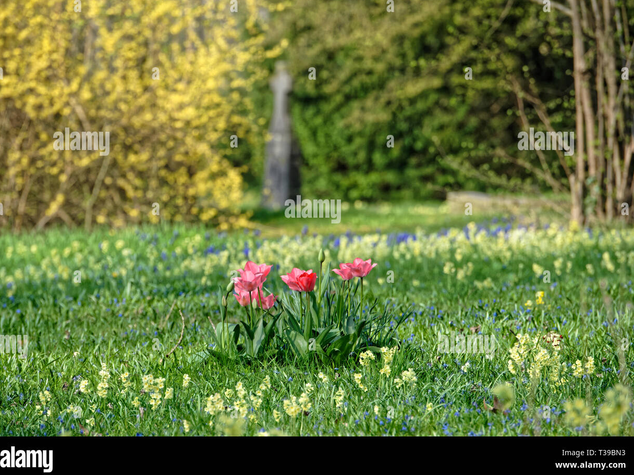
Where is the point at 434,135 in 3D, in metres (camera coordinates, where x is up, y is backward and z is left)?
(2.05, -14.24, -2.35)

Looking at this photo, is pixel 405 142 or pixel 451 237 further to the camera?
pixel 405 142

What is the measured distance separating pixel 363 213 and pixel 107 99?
5671 millimetres

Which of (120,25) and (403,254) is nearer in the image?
(403,254)

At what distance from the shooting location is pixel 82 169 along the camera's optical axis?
818 cm

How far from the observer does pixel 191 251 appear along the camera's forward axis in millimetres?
6081

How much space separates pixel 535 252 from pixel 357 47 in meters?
7.23

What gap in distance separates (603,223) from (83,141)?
584 cm

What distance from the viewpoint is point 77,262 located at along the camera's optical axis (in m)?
5.88

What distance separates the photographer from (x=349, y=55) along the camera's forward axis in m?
14.5

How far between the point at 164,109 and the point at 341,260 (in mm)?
3732

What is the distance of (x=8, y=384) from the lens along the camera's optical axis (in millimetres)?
2957

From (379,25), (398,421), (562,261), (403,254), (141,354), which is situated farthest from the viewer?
(379,25)

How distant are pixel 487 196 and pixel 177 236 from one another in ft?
24.9

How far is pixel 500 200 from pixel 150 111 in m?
6.11

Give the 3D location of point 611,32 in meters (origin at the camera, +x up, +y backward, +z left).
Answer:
(2.16, -7.50, -3.10)

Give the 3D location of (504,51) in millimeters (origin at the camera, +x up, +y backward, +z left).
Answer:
(3484, -13322, -3513)

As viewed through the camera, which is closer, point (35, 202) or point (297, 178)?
point (35, 202)

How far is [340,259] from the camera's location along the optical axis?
5.79 metres

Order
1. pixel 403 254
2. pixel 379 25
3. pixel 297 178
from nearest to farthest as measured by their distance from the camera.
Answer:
1. pixel 403 254
2. pixel 379 25
3. pixel 297 178

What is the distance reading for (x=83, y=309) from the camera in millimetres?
4428

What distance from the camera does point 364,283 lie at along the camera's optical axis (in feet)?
16.7

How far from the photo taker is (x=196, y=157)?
8.84m
